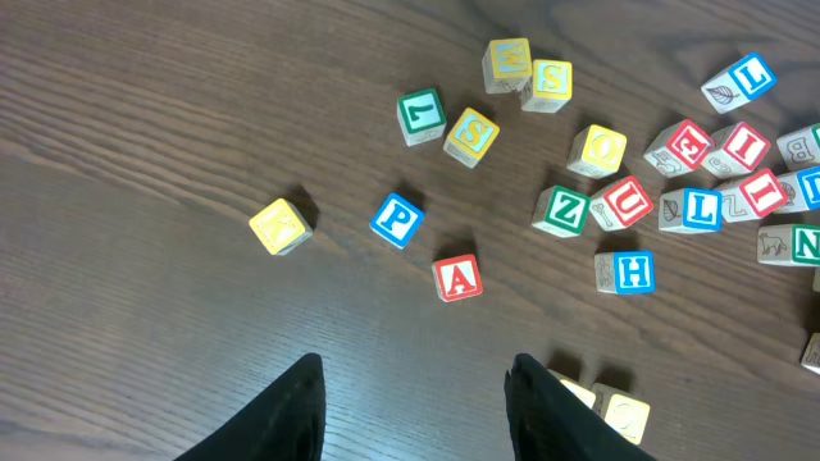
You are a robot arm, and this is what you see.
The camera's distance to the yellow-topped cube near (547, 88) comes out to 12.4 inches.
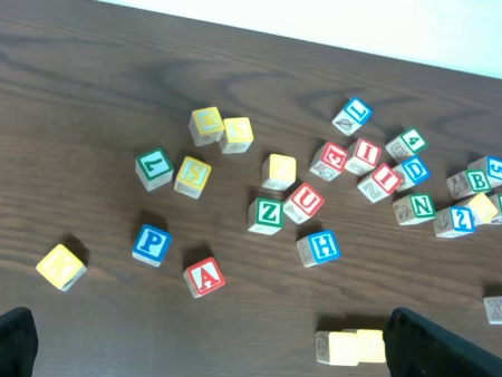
The camera's distance to the yellow-topped cube near (206, 126) comes out to 15.8 inches.
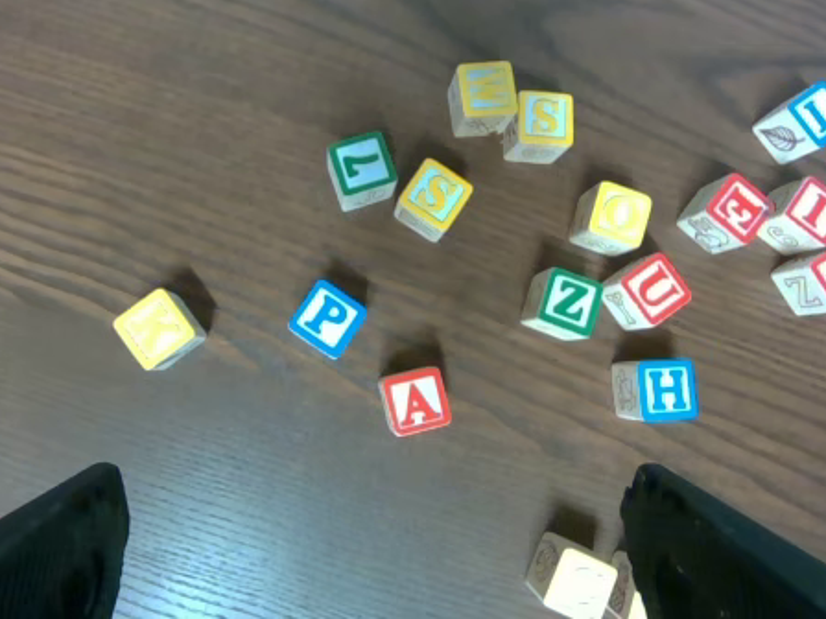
The camera's distance to the yellow cube near (434, 198) comes out to 12.4 inches.
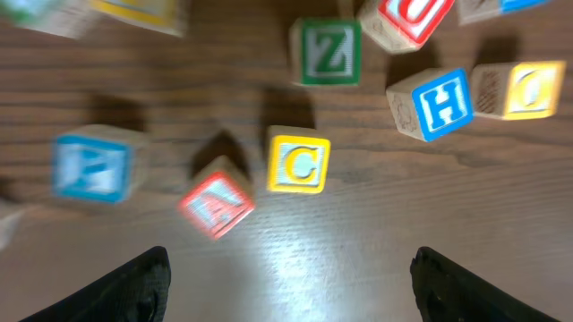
The camera's distance to the yellow cube near (516, 88) comes out to 6.1 inches.
